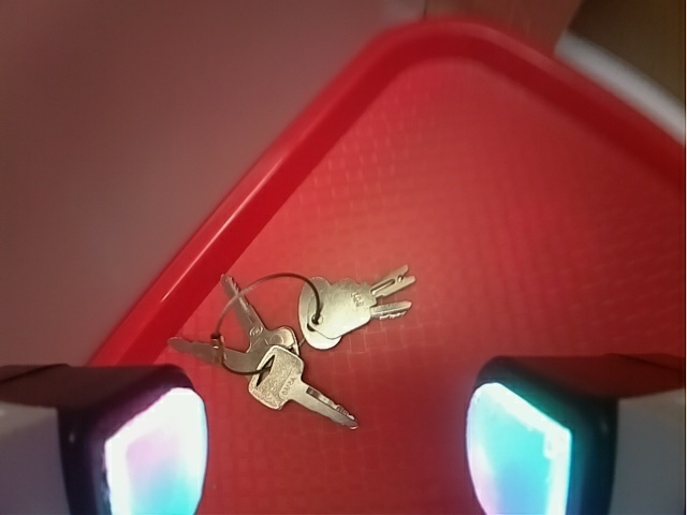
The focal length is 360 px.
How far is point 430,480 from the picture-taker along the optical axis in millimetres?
150

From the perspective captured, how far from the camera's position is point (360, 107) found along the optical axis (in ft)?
0.627

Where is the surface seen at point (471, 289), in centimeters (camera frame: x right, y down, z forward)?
(6.9, 1.3, 16.6)

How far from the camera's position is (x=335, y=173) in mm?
187

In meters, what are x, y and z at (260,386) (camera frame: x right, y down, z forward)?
(-0.031, 0.058, 0.165)

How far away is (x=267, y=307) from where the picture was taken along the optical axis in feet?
0.575

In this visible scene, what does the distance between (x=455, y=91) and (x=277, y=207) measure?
0.117 m

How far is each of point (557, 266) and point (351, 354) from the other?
0.350 ft

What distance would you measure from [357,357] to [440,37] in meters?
0.176

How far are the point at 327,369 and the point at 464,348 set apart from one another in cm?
6.4

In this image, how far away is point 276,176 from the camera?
7.04 inches

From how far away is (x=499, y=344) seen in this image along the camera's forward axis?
15.9cm

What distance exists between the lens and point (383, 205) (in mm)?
181

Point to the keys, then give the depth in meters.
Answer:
(341, 309), 0.169 meters

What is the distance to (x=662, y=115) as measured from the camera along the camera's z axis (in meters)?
0.174
